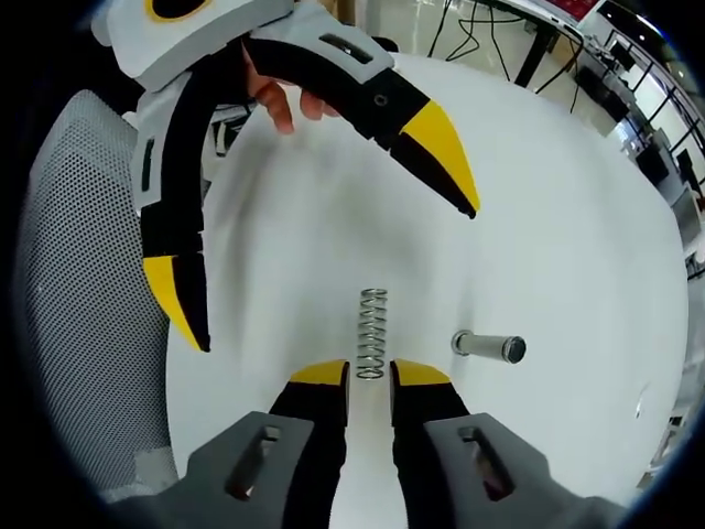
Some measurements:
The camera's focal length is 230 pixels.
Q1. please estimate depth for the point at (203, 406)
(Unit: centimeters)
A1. around 11.8 centimetres

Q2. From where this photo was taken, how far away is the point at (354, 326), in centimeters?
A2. around 13.6 centimetres

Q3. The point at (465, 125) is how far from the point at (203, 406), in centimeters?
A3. around 33.3 centimetres

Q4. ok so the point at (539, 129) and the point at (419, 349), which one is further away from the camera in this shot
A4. the point at (539, 129)

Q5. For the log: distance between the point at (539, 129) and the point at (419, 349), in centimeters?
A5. around 29.3 centimetres

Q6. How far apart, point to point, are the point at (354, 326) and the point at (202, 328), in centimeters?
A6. around 8.5 centimetres

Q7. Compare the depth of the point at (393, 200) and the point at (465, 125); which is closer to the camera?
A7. the point at (393, 200)

